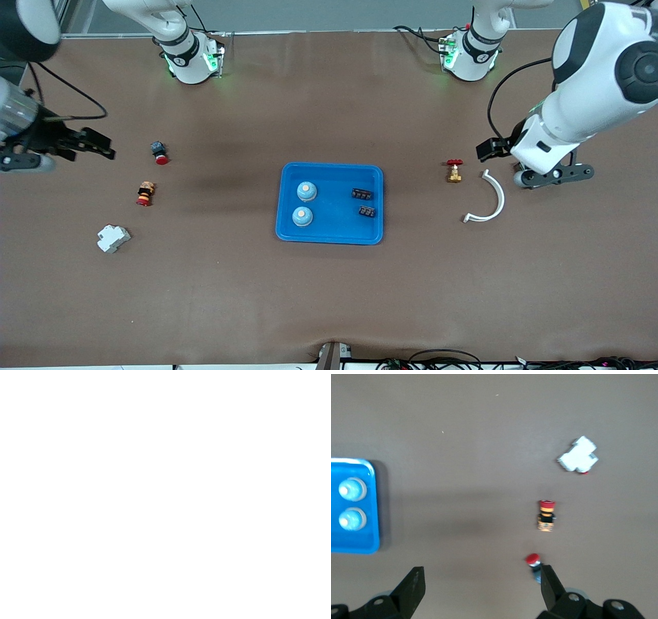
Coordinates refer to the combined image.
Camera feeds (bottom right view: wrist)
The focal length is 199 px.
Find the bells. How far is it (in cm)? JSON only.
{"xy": [352, 489], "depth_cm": 51.8}
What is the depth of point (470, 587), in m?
0.57
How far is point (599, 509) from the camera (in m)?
0.51
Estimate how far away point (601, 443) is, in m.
0.48
